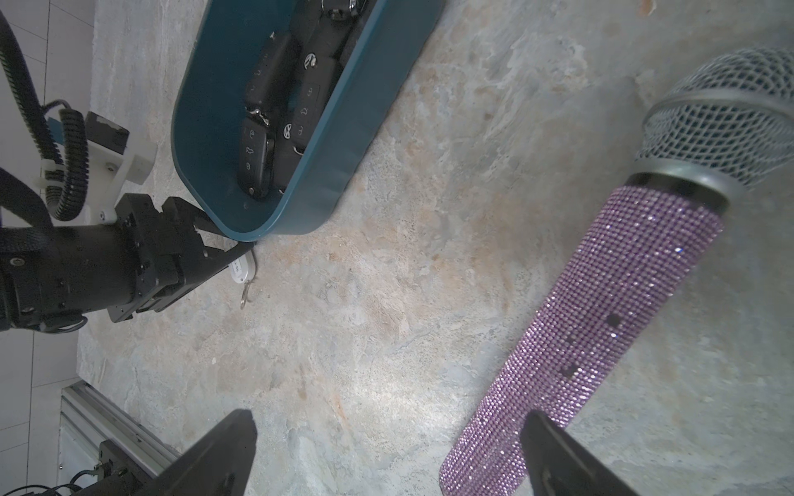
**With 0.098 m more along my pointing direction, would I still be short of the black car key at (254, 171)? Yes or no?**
yes

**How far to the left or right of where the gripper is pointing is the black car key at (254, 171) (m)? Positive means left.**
0.128

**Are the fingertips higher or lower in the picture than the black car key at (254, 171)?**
lower

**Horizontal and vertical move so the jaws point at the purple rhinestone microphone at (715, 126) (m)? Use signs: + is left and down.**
-0.124, -0.083

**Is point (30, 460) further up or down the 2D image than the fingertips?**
down

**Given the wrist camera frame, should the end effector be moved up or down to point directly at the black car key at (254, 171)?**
up

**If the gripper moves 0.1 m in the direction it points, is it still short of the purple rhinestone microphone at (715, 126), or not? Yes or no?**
no

